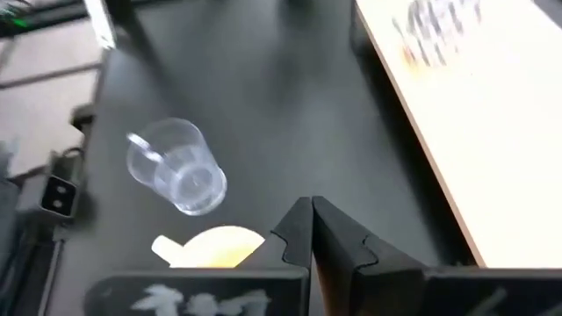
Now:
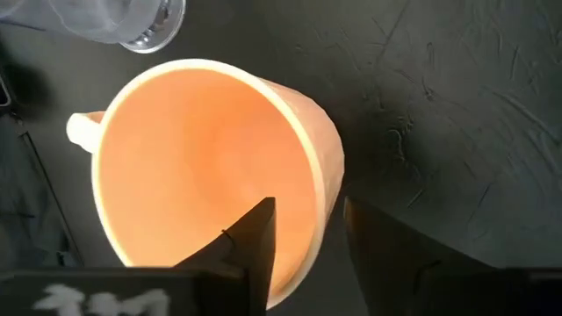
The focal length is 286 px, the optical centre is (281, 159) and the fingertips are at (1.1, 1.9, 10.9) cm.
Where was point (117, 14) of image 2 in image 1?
[182, 191]
